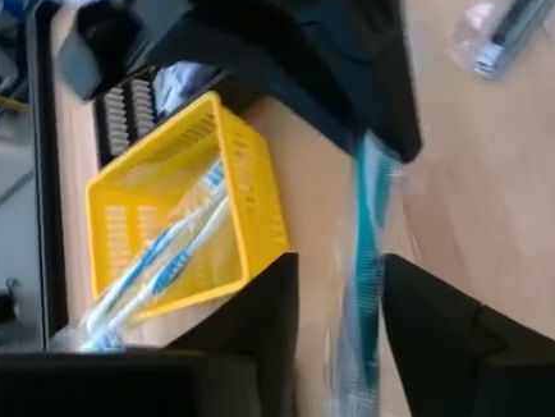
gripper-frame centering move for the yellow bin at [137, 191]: 14.1 centimetres left, 4.5 centimetres down.
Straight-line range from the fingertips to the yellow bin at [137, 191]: 25.6 centimetres.
